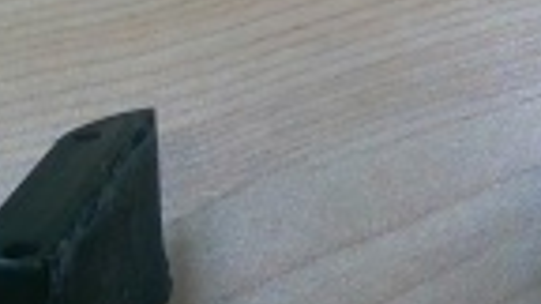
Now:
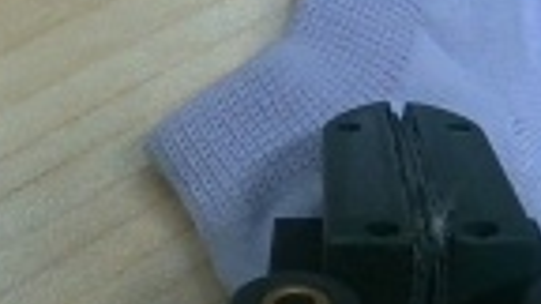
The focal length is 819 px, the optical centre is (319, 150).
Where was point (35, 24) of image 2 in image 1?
out of view
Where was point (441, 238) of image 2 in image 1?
on the gripper
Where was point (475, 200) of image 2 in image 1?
on the gripper
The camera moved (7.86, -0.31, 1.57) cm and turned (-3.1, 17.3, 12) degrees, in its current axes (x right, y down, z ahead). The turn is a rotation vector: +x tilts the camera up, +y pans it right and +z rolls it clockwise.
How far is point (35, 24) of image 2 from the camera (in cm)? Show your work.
Match in image 1: out of view, so can't triangulate
Estimated depth ≈ 11.8 cm
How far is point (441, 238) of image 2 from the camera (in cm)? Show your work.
Match in image 1: it moves with the camera, so can't triangulate
Estimated depth ≈ 7.4 cm
